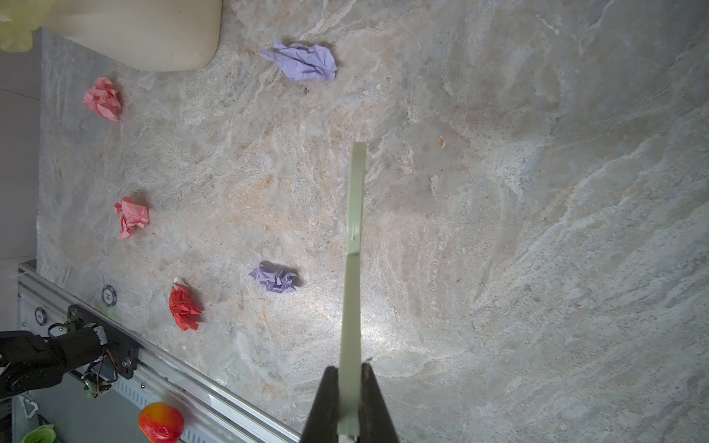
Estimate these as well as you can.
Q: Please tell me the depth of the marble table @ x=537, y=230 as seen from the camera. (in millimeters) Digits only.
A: 246
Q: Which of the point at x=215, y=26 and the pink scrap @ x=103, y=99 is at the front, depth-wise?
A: point at x=215, y=26
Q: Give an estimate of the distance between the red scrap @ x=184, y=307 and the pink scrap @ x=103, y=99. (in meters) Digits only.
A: 0.345
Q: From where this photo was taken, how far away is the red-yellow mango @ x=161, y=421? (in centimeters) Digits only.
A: 40.2
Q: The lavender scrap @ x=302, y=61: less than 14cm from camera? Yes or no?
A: no
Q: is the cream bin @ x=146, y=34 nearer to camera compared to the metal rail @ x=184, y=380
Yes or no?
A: yes
